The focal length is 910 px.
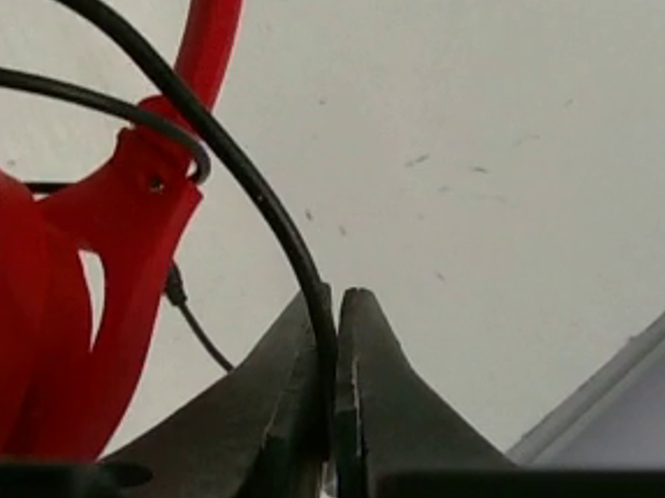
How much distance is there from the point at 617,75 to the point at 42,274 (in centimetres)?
46.1

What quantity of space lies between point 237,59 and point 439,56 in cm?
11.6

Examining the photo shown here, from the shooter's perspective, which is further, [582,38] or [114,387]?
[582,38]

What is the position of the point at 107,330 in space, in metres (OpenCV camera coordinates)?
(-0.037, 0.013, 0.153)

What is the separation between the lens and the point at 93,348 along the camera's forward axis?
0.15m

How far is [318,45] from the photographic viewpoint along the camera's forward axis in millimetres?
404

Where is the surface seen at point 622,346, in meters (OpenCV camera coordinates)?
(0.188, 0.063, 0.582)

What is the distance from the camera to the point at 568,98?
511 millimetres

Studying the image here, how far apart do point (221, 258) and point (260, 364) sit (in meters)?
0.29

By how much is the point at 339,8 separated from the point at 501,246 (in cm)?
16.7

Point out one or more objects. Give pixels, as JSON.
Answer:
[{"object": "thin black cable", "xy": [293, 253]}]

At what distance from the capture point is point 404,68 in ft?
1.43

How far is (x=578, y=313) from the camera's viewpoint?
54.9cm

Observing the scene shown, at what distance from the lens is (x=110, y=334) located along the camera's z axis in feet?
0.50

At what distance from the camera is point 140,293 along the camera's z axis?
156mm

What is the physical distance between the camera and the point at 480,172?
1.568 ft

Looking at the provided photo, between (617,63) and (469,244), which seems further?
(617,63)
